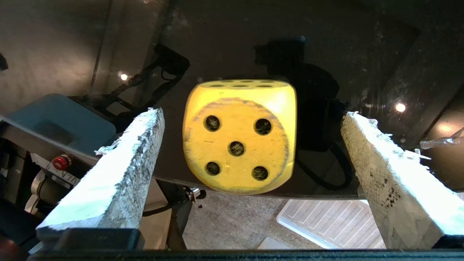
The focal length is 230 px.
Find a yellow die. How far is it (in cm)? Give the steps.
Position in the image: (239, 129)
Endpoints: (182, 137), (295, 137)
Size in the image = 295 − 182 = 113 px
Physical size ≈ 5.5 cm
Distance = focal length × physical size ÷ size in the image = 230 × 5.5 ÷ 113 = 11.2 cm
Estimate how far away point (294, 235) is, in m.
0.657
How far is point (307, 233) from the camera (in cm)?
64.8
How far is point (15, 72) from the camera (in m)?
0.182
